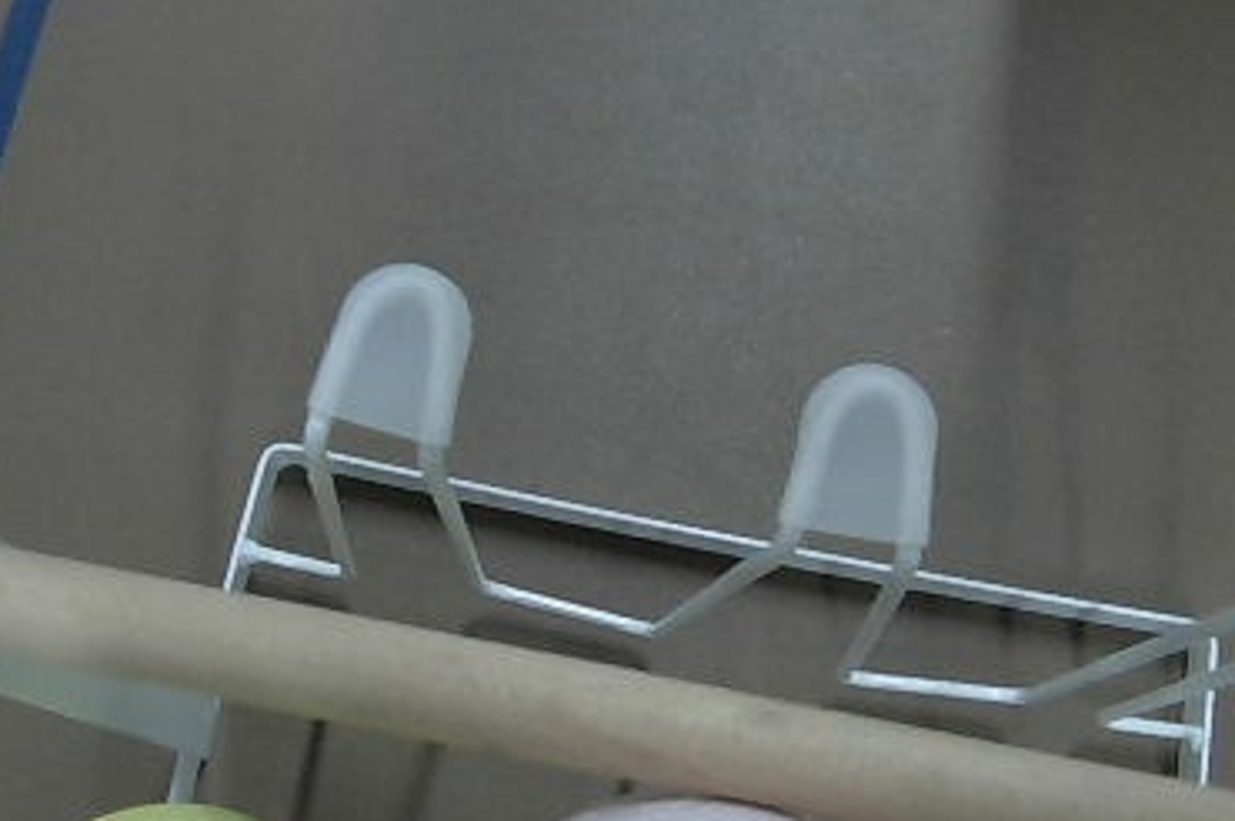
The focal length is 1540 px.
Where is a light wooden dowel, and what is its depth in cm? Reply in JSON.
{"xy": [275, 655], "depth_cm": 18.9}
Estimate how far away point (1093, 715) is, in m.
0.365
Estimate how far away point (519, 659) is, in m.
0.193
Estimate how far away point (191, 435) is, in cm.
37.6
